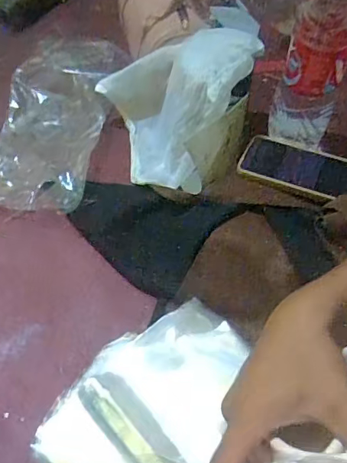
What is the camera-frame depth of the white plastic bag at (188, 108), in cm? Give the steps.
Opposite edges: (256, 37), (133, 183)
Real size across the view ≈ 25.7 cm
Size in pixels = sqrt((256 - 133)^2 + (183 - 37)^2) = 191 px
Focal length ≈ 480 px
Distance = focal length * real size / size in pixels = 480 * 25.7 / 191 = 64.6 cm
